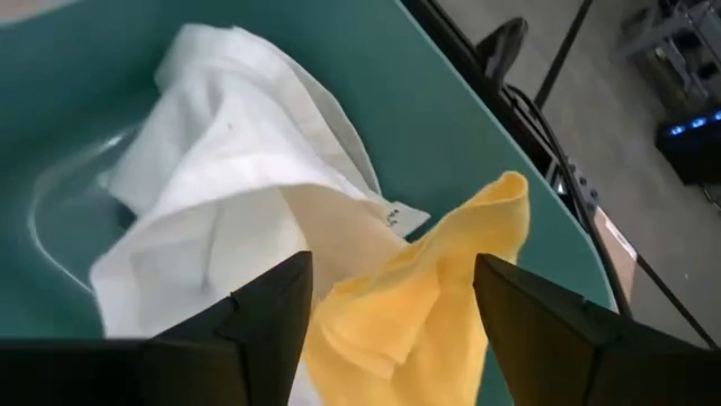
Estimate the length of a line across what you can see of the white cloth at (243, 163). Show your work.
True span ≈ 12.5 cm
Edge pixels: (113, 194), (357, 137)
Apparent span = sqrt((357 - 113)^2 + (194 - 137)^2) = 251 px
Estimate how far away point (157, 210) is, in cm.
10.8
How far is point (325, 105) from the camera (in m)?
0.200
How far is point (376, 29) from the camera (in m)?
0.171
